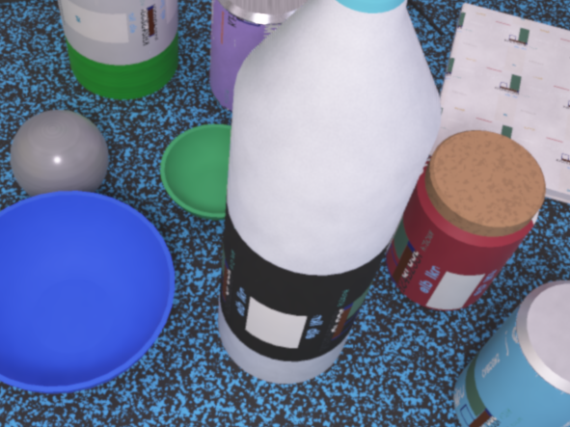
camera to the can at (x=547, y=368) distance pls
Use inches.
Answer:
15.6 inches
Estimate the distance that separates the point at (x=467, y=150) and the ball at (x=59, y=153). Use inches.
Answer:
10.2 inches
The ball at (x=59, y=153) nearer to the lens than the point at (x=390, y=202)? True or false?
Answer:
False
From the point at (x=215, y=327), how far is the bowl at (x=61, y=292)? Use inches.
Answer:
4.2 inches
Guess how far the point at (x=396, y=28) is from the lens. Use inches.
Answer:
11.1 inches
Which one is less deep in the scene, the point at (x=566, y=66) or the bowl at (x=61, y=292)?
Answer:
The bowl at (x=61, y=292)
Does the point at (x=262, y=276) or the point at (x=467, y=150) sit farther from the camera?
Answer:
The point at (x=467, y=150)
